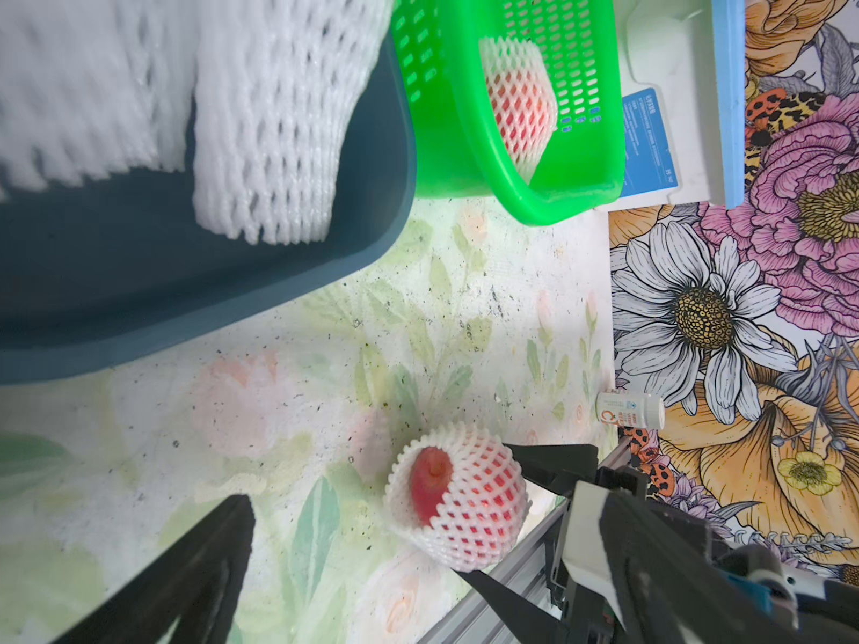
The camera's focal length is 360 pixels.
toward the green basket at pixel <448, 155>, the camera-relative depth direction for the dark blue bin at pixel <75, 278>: farther
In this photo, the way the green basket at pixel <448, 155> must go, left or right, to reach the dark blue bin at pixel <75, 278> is left.
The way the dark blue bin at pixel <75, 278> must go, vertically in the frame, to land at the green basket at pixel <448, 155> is up.
